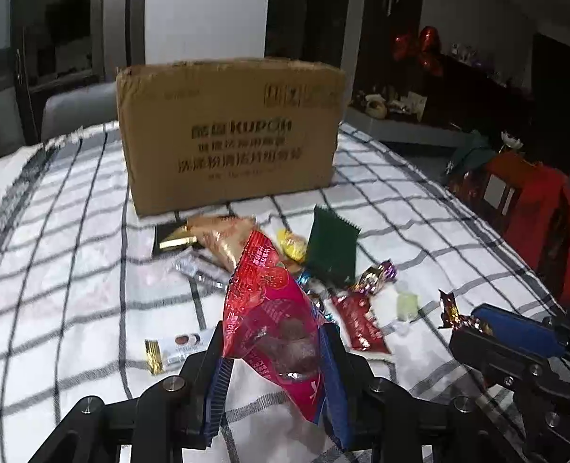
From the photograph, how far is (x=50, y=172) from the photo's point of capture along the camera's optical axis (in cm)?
38.8

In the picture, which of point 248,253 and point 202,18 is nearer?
point 248,253

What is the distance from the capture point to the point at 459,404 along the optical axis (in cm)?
6.1

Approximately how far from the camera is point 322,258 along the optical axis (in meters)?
0.24

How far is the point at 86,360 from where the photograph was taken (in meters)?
0.15

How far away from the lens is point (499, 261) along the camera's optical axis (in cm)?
28.9

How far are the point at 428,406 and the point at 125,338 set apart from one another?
19.3 centimetres

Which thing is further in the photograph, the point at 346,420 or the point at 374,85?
the point at 374,85

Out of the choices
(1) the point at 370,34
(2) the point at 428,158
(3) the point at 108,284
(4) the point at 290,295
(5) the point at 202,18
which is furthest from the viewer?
(2) the point at 428,158

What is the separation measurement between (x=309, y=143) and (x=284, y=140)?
31 mm

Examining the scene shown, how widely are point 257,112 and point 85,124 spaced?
24.28 inches

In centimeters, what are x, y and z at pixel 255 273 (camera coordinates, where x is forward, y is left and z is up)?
(11.0, 1.1, -1.6)

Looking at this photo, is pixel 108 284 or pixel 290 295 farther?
pixel 108 284

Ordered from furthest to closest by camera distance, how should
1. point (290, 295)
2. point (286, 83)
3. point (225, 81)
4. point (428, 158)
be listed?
point (428, 158) > point (286, 83) > point (225, 81) > point (290, 295)

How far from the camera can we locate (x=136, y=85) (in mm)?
204

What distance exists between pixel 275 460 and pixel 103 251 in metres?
0.24

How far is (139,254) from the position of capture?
24.4 cm

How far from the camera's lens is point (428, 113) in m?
2.54

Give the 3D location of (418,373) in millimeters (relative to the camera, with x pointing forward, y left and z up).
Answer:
(175, -98, -99)

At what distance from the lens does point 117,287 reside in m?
0.21

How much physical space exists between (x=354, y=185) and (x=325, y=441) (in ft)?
1.05

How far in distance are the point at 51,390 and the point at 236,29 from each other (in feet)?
5.00

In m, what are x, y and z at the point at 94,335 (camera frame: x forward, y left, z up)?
(0.173, 0.142, -0.075)
